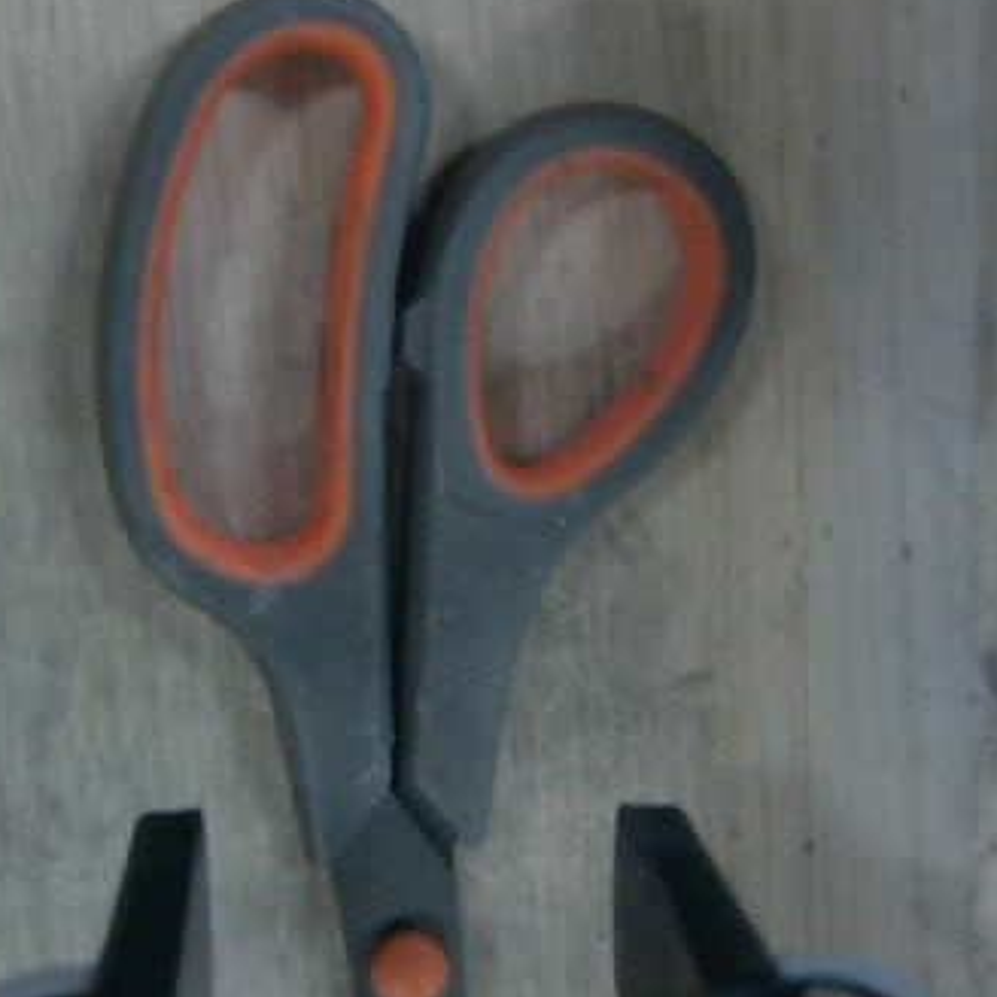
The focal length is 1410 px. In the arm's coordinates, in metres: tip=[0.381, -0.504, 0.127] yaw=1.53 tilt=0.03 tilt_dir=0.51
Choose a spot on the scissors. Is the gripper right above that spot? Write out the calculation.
Scissors: at (357, 661)
Where the gripper would land: (399, 822)
Error right in the image ≈ -0.005 m
Error up in the image ≈ 0.023 m
Image right, in the arm's axes = (cos(yaw), sin(yaw)) = (cos(1.53), sin(1.53)) = (0.041, 0.999)
Image up, in the arm's axes = (-sin(yaw), cos(yaw)) = (-0.999, 0.041)
Move = error right × image right + error up × image up = -0.005 × (0.041, 0.999) + 0.023 × (-0.999, 0.041) = (-0.023, -0.004) m
Goal = tip + move = (0.381, -0.504) + (-0.023, -0.004) = (0.358, -0.508) m
Distance to move = √((-0.023)² + (-0.004)²) = 0.023 m
Lined up (within 0.02 m)? 0.023 ≥ 0.02, so no
